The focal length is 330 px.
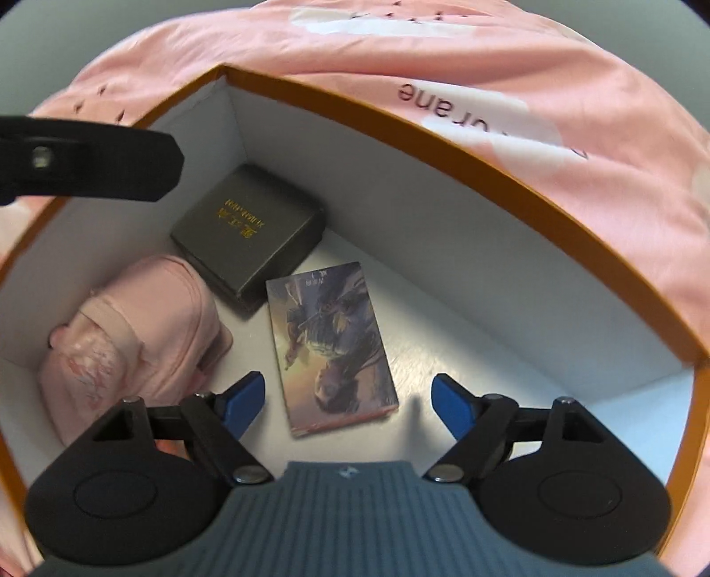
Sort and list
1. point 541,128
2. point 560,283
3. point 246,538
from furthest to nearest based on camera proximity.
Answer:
point 541,128 > point 560,283 > point 246,538

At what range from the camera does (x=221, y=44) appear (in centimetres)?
25.8

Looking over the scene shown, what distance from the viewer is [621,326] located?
0.355 ft

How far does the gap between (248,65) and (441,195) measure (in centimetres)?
25.3

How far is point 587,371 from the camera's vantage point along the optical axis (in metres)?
0.149

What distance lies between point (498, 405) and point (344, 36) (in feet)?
1.095

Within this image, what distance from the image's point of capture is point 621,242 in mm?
181

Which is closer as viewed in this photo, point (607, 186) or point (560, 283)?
point (560, 283)

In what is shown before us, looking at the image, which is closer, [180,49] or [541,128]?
[541,128]

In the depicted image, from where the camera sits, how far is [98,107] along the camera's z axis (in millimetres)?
242

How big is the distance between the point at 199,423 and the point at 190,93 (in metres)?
0.165

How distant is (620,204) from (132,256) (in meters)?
0.353

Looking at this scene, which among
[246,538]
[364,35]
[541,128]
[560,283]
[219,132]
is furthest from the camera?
[364,35]

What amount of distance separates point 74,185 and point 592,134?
0.339m

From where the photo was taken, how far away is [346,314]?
0.183 meters

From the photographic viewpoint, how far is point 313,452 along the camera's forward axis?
0.572 ft

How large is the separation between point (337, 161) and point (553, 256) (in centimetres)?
11.2

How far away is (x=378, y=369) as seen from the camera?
6.65 inches

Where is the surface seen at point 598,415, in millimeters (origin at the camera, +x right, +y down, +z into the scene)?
(154, 71, 152)

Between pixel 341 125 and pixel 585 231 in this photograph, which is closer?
pixel 585 231

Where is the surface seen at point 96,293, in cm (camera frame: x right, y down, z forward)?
(-14.7, -0.4, 15.4)

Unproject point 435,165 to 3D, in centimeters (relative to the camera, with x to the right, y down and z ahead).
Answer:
(3.5, -5.3, 12.3)

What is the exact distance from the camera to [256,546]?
37mm
